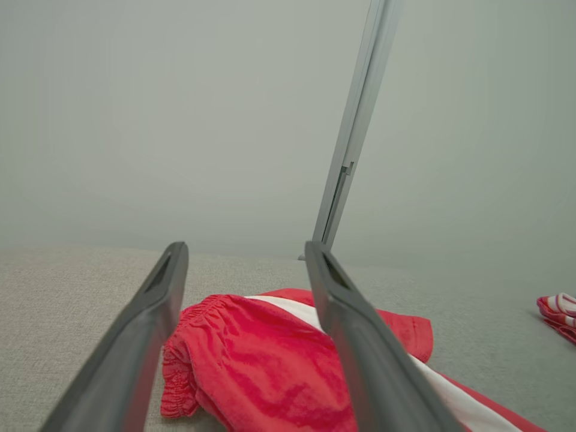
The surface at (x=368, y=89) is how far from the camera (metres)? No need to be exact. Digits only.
0.71

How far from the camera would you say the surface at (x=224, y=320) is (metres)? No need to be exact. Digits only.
0.25

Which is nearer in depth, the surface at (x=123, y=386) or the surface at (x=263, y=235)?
surface at (x=123, y=386)

